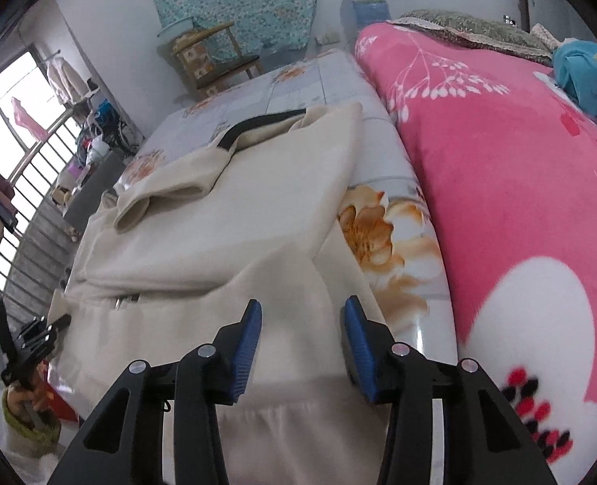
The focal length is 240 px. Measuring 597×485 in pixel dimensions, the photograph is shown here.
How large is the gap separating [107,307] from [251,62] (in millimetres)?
1373

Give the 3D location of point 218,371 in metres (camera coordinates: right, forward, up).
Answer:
(-0.028, 0.071, -0.044)

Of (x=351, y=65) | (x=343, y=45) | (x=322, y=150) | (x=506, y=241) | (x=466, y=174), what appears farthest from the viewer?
(x=343, y=45)

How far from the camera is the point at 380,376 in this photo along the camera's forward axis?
6.6 cm

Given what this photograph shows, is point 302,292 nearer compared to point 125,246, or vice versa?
point 302,292

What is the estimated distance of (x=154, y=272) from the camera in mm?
179

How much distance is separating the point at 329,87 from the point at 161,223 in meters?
0.308

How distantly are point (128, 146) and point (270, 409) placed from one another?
2.314 m

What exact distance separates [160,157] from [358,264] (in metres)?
0.454

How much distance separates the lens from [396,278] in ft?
0.416

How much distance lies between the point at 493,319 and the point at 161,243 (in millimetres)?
272

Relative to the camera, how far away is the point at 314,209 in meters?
0.158

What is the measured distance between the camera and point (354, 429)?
3.47 inches

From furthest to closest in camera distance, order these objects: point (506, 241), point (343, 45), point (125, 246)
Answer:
1. point (343, 45)
2. point (125, 246)
3. point (506, 241)

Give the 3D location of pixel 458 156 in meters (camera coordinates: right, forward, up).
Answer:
(0.124, 0.149, 0.068)

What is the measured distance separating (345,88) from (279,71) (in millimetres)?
311

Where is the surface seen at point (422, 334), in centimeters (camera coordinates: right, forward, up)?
(6.5, 10.8, -4.8)

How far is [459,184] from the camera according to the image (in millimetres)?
140

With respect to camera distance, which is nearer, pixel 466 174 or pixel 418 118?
pixel 466 174

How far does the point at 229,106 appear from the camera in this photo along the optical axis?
0.433 m

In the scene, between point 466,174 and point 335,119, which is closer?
point 466,174

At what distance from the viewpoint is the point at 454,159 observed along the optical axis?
15.1cm

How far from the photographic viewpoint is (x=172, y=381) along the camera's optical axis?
0.215 ft
